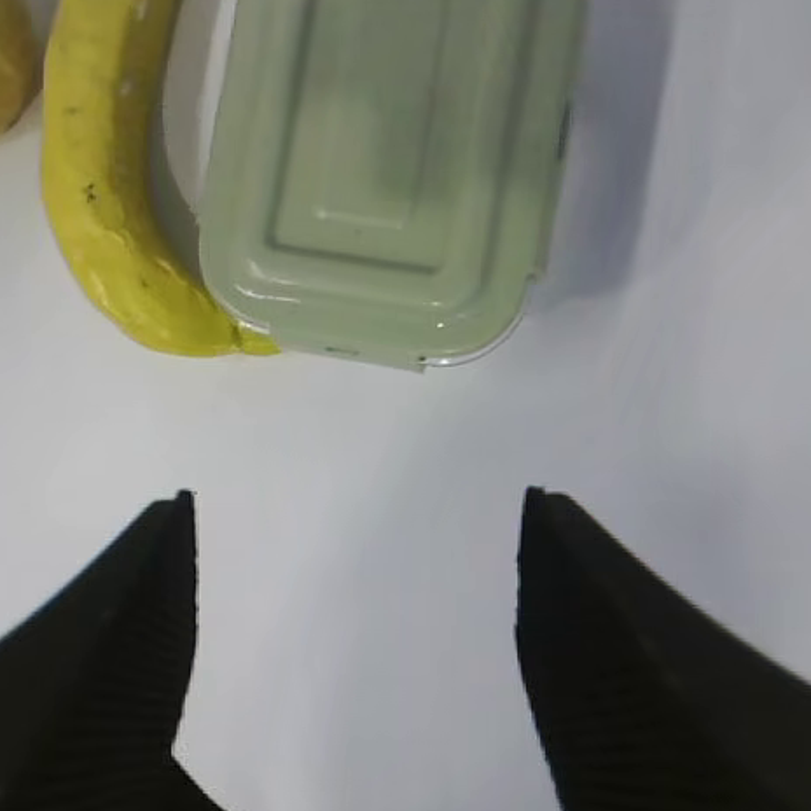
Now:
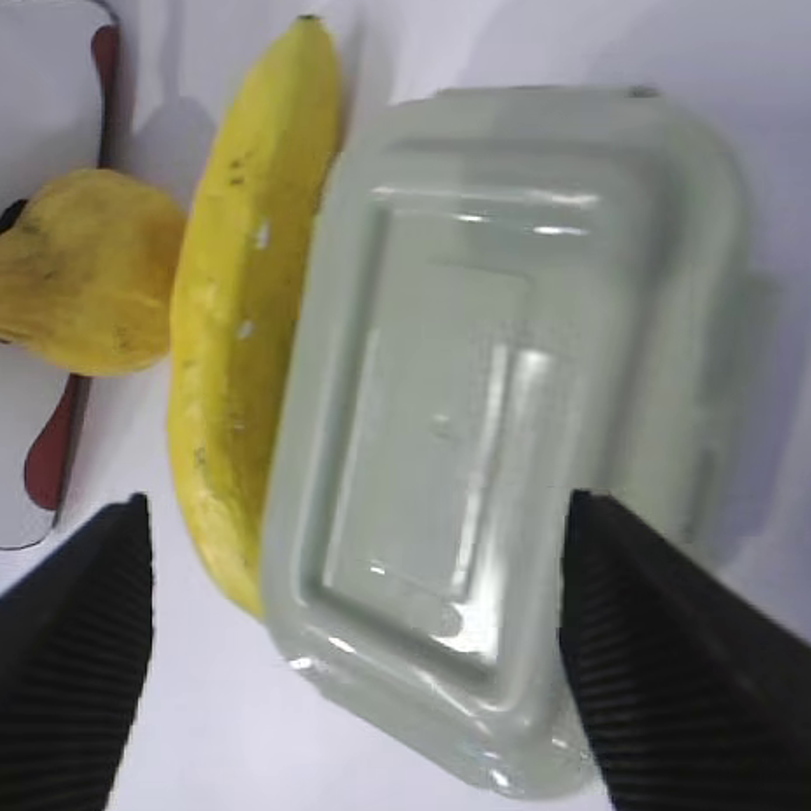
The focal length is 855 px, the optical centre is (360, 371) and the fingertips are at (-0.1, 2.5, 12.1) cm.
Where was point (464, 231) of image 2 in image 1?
out of view
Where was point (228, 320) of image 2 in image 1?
[112, 76]
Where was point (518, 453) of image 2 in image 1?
[449, 108]
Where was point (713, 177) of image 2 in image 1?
out of view
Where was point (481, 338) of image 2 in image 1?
[414, 40]
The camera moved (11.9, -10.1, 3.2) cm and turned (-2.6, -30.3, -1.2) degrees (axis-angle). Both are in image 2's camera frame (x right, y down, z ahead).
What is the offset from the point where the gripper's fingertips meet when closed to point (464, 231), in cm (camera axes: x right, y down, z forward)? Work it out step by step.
In image 1: out of view, so can't triangulate
Estimated depth ≈ 17.8 cm
Right of the camera = (x - centre x) * depth / focal length = (464 - 360) * 17.8 / 855 = 2.2 cm
Down from the camera = (y - centre y) * depth / focal length = (231 - 371) * 17.8 / 855 = -2.9 cm
Offset = (right, down, depth) - fingertips = (2.2, -2.9, 17.8) - (-0.1, 2.5, 12.1) = (2.3, -5.4, 5.7) cm
Between the fingers? no
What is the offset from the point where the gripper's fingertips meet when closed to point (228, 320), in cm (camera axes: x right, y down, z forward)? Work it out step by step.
In image 1: (112, 76)
Lens distortion: small
Corrected for the turn = (112, 76) rotated by (2.6, 30.3, 1.2) degrees = (582, 33)
Parallax in x = 582 - 228 = 354 px
Pixels from centre = 582 - 360 = 222 px
Depth = (focal length * move right - pixels from centre * move ahead) / parallax = (855 * 11.9 - 222 * 3.2) / 354 = (10174.5 - 710.4) / 354 = 9464.1 / 354 = 26.7 cm
Right of the camera = (x - centre x) * depth / focal length = (228 - 360) * 26.7 / 855 = -4.1 cm
Down from the camera = (y - centre y) * depth / focal length = (320 - 371) * 26.7 / 855 = -1.6 cm
Offset = (right, down, depth) - fingertips = (-4.1, -1.6, 26.7) - (-0.1, 2.5, 12.1) = (-4.0, -4.1, 14.6) cm
Between the fingers? no
